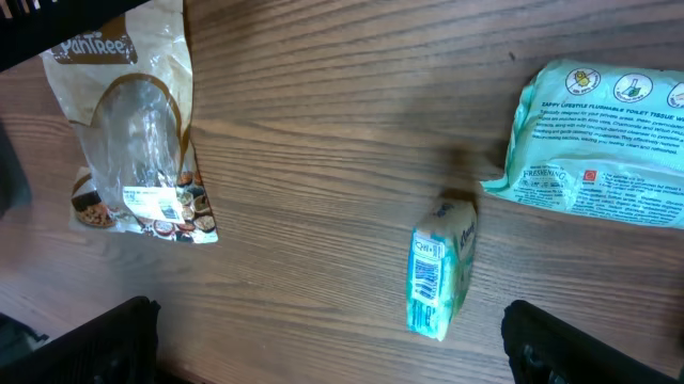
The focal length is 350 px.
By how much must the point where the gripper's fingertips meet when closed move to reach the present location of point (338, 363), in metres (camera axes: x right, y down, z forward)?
(-0.001, 0.132, 0.237)

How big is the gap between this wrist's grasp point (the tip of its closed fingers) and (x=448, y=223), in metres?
0.11

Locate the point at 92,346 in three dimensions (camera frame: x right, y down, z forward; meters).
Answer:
(-0.050, 0.032, 0.070)

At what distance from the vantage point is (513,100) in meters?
0.19

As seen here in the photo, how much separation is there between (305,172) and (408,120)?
90mm

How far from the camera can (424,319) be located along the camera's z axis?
0.20 metres

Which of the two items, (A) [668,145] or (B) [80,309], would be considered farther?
(B) [80,309]

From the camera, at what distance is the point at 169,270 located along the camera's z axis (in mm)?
397

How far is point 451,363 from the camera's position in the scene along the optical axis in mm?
275

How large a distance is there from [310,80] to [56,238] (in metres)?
0.49

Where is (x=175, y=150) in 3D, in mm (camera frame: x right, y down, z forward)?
(-139, -34, 294)

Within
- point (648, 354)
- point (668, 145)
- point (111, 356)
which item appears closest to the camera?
point (111, 356)

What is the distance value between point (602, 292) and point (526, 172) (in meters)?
0.10

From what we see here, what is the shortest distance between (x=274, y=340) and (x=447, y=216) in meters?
0.25

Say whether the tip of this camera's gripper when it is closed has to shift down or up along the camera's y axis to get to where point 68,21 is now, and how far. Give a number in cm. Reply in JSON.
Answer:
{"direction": "up", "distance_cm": 9.9}

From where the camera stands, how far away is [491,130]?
0.658 ft

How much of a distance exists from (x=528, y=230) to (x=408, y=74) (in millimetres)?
121

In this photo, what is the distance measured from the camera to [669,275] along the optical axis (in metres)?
0.19

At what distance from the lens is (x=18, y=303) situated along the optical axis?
2.171 ft

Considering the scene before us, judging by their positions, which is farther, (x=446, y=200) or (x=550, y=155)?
(x=446, y=200)

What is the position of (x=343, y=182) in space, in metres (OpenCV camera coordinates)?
(0.003, -0.006, 0.255)

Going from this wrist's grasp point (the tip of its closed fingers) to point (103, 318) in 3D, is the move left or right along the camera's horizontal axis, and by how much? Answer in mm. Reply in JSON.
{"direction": "left", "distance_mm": 53}

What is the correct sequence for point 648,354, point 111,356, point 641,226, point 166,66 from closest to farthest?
1. point 111,356
2. point 641,226
3. point 648,354
4. point 166,66

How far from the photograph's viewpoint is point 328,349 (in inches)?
13.00

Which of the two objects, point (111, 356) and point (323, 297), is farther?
point (323, 297)

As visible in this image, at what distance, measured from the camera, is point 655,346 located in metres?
0.20

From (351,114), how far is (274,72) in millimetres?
65
